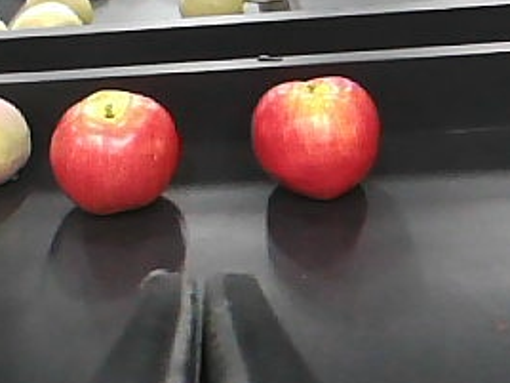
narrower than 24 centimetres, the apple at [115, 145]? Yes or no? yes
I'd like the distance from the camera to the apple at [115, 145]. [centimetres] about 69.4 centimetres
